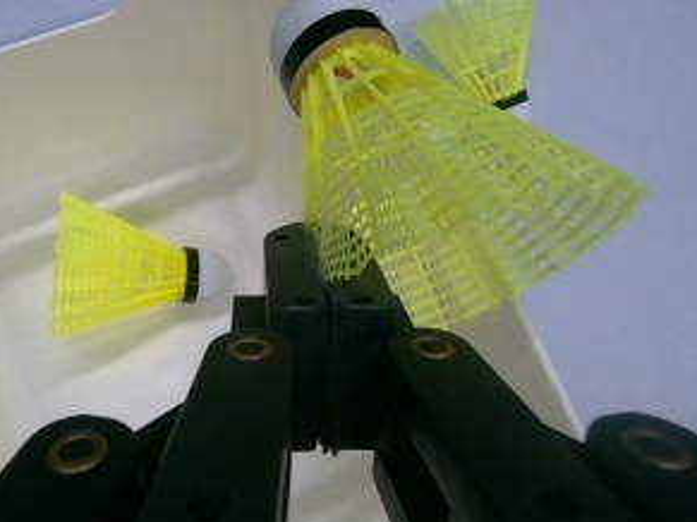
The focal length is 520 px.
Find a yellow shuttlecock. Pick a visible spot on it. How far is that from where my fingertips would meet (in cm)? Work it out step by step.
Where the fingertips would meet: at (295, 264), depth ~ 10.8 cm
Yellow shuttlecock: at (473, 32), depth ~ 25.8 cm
Ahead = object depth - fingertip depth = 25.8 - 10.8 = 15.0 cm
Right of the fingertips ~ 9.5 cm
Down from the fingertips ~ -12.3 cm
Total distance = sqrt(ahead**2 + right**2 + down**2) = sqrt(15.0**2 + 9.5**2 + (-12.3)**2) = 21.6 cm
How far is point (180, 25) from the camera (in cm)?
20.5
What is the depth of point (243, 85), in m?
0.251
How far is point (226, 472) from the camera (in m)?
0.057
